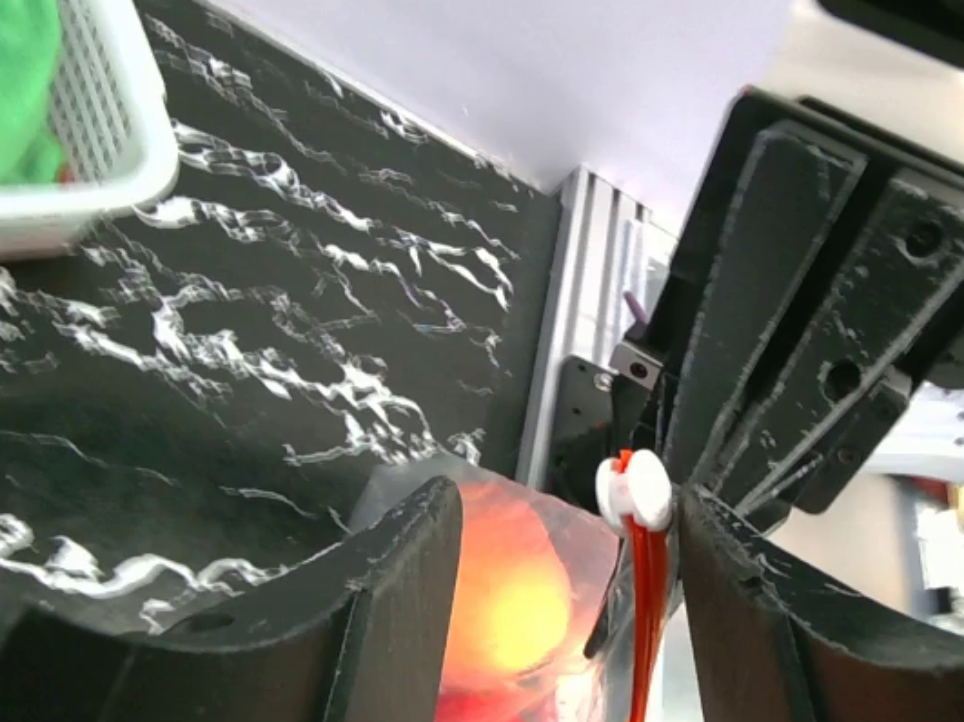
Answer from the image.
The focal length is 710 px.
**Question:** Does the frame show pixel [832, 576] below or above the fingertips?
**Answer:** below

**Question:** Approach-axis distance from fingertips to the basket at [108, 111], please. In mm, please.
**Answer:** 254

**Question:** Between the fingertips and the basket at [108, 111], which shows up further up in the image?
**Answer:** the basket at [108, 111]

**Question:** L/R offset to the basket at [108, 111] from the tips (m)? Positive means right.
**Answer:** -0.237

